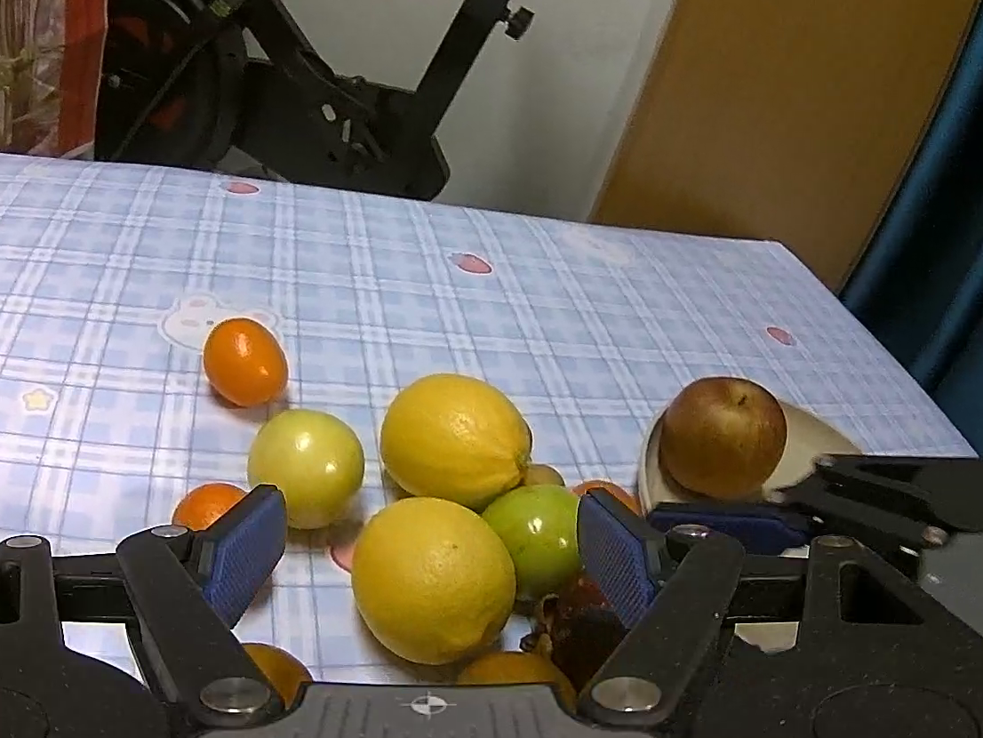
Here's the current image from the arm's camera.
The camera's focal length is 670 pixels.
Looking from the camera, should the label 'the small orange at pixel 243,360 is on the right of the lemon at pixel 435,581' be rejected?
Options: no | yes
yes
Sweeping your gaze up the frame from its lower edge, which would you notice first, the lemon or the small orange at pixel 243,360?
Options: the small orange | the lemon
the lemon
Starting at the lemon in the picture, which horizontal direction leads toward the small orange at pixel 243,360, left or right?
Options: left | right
left
